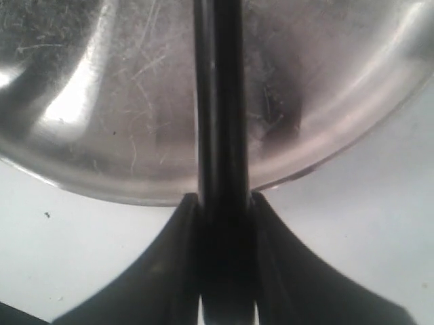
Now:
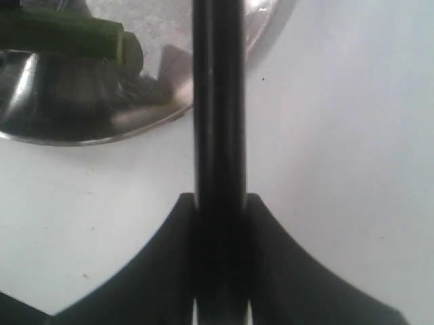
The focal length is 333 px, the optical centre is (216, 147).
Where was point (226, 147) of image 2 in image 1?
moved
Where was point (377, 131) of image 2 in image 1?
out of view
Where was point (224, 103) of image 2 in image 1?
moved
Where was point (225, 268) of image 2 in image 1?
moved
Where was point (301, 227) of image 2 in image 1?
out of view
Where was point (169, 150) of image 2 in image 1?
[304, 203]
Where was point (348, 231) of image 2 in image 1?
out of view
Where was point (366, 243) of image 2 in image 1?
out of view
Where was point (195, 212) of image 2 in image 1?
on the gripper
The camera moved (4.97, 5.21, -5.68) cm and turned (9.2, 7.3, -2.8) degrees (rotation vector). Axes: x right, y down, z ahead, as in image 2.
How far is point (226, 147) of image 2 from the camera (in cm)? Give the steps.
Match in image 1: it moved, so can't triangulate
Depth ≈ 10.0 cm
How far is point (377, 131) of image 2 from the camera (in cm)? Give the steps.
Match in image 1: out of view, so can't triangulate
Depth ≈ 21.3 cm
